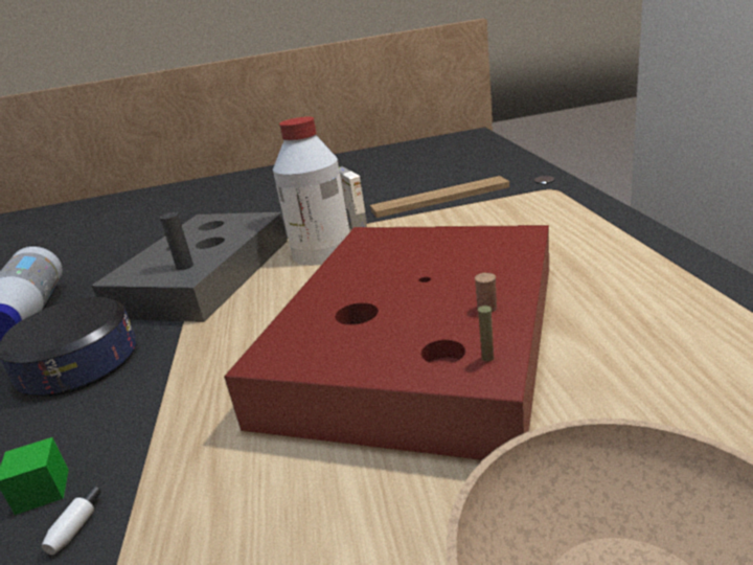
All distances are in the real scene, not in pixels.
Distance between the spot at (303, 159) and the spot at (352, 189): 3 inches
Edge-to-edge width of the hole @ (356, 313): 1 inch
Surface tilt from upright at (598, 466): 41 deg
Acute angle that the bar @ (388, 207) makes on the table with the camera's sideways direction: 16 deg
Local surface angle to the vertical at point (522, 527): 48 deg
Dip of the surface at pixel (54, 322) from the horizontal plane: 0 deg
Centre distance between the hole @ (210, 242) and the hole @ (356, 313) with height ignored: 9 inches
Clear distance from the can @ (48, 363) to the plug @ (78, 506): 4 inches
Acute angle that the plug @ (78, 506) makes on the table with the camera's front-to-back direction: 16 deg
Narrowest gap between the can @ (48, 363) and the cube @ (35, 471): 3 inches
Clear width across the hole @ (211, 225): 1 inch
